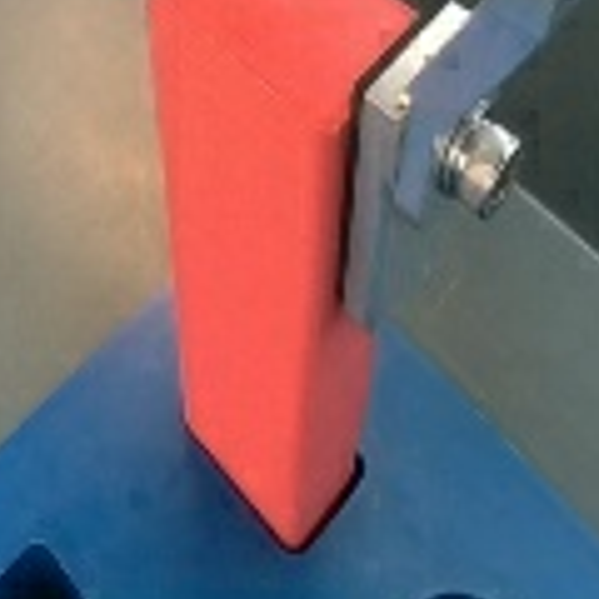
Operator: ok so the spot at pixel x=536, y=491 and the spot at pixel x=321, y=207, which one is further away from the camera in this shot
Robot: The spot at pixel x=536, y=491, by depth.
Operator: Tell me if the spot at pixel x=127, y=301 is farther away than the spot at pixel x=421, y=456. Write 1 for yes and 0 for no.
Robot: 1
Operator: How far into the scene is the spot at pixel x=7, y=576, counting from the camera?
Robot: It's 18.1 centimeters away.
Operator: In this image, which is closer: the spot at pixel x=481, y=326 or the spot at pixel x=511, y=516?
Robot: Should be the spot at pixel x=511, y=516.
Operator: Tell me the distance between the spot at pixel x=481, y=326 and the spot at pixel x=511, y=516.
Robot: Around 9.5 centimeters.
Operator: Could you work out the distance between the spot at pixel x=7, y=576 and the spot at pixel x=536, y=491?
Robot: The distance is about 13.4 centimeters.
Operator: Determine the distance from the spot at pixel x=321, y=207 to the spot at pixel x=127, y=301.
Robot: About 17.1 centimeters.
